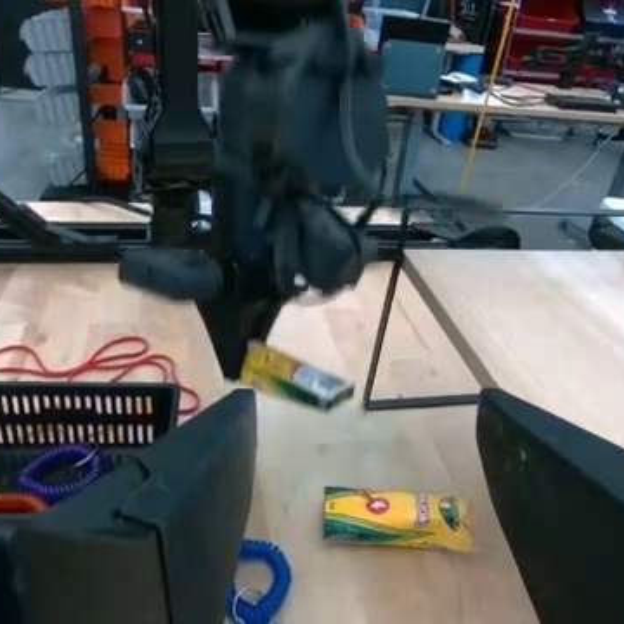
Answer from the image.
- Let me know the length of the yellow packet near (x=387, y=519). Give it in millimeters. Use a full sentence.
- The true length of the yellow packet near (x=387, y=519), not its pixel size, is 93 mm.
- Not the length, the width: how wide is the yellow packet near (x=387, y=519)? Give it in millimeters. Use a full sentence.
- A grasp on the yellow packet near (x=387, y=519) requires a jaw opening of about 33 mm.
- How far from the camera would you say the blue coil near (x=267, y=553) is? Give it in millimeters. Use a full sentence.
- The range from the camera to the blue coil near (x=267, y=553) is 343 mm.
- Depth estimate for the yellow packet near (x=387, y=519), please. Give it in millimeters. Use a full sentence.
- The depth at the yellow packet near (x=387, y=519) is 353 mm.
